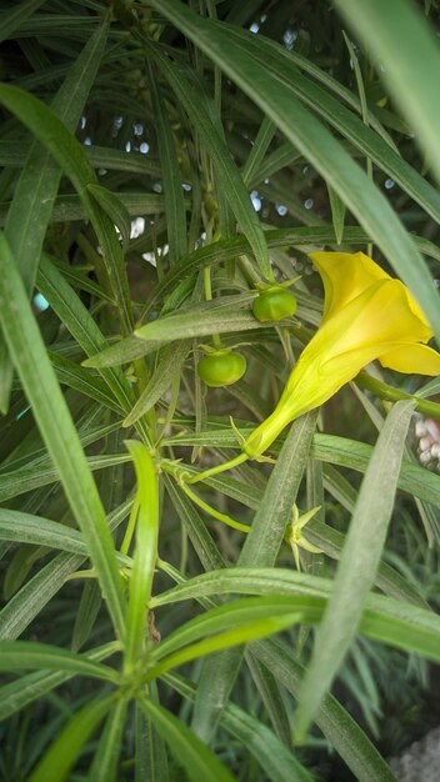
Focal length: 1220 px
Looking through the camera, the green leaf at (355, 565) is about 33 cm away.
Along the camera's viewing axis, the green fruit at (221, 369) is 43 cm out.
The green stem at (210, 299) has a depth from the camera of 43 cm.
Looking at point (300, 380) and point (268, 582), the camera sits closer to point (268, 582).
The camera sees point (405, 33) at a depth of 26 cm.
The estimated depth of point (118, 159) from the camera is 50 cm.
